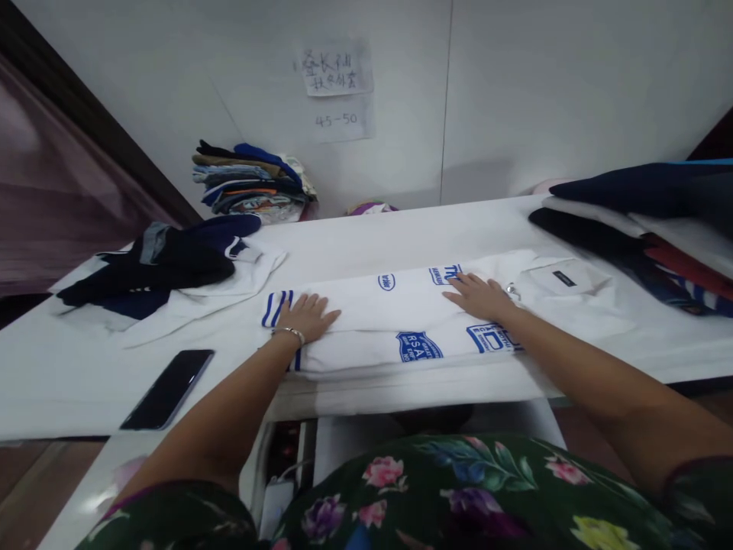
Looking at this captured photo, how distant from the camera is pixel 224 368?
45.6 cm

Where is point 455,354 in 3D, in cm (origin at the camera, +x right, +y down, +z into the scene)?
(14.5, 17.0, 37.6)

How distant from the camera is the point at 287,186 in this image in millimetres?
1137

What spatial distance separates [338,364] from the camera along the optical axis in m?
0.387

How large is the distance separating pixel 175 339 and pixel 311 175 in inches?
50.32

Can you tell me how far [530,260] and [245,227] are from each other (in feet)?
2.938

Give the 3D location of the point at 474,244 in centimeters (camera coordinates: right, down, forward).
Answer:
(29.0, -10.7, 61.9)

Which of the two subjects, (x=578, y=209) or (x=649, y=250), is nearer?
(x=649, y=250)

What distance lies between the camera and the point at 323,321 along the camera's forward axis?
1.526ft

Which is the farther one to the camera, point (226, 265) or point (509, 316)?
point (226, 265)

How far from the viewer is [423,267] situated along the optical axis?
1.850 feet

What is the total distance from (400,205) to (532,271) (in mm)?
1233

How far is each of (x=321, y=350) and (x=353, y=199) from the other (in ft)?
4.570

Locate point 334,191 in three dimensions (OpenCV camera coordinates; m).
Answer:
(-0.196, -0.689, 1.499)

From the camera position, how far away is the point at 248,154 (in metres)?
1.172

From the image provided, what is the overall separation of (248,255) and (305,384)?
494 mm

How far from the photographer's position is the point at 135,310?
59.5cm

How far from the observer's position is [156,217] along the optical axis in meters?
1.624

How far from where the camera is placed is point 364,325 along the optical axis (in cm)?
45.9

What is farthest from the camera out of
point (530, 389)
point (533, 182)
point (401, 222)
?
point (533, 182)

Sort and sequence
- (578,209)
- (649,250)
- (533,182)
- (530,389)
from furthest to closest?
(533,182) > (578,209) > (649,250) > (530,389)

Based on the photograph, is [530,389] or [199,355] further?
[199,355]

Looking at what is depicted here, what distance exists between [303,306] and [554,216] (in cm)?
77.0
